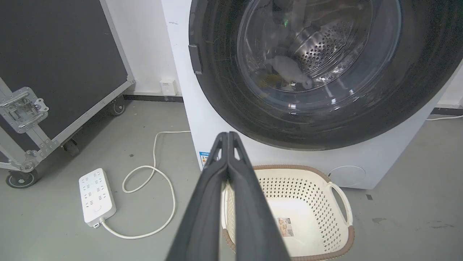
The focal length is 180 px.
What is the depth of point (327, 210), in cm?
50.3
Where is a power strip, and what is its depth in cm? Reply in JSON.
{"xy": [98, 207], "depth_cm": 61.2}
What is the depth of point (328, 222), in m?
0.490
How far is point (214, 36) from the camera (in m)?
0.362
